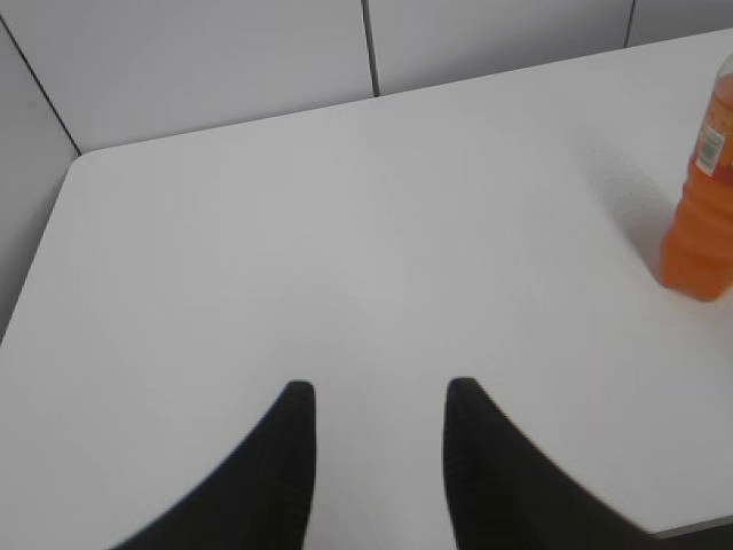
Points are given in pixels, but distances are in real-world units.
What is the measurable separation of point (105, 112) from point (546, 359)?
0.58 m

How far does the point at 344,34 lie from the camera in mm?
676

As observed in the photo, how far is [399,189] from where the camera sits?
22.38 inches

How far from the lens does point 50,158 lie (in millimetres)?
649

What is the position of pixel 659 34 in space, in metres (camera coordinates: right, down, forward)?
(0.394, -0.298, 0.766)

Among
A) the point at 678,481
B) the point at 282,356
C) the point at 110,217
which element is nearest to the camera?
the point at 678,481

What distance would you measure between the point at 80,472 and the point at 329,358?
0.18 metres

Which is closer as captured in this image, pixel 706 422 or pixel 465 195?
pixel 706 422

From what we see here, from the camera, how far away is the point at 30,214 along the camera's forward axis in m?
0.59

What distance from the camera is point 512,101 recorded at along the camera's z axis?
0.66m

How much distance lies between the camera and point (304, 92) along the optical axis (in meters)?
0.71

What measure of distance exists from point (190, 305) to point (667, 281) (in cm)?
38.7

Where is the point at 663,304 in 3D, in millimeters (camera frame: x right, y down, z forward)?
(224, 36, 428)

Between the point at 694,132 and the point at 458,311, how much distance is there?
33.4 centimetres

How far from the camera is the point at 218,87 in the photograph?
2.258 ft

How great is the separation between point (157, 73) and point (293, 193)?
236 mm

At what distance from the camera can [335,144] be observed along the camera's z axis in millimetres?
644

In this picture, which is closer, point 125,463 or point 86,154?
point 125,463

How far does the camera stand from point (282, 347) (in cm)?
44.3

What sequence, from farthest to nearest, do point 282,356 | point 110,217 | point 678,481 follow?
point 110,217 → point 282,356 → point 678,481

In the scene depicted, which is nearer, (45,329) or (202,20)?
(45,329)

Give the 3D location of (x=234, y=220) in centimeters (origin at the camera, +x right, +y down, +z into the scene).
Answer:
(-13.3, -3.6, 56.6)

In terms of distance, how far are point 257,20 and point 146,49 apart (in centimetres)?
13.0
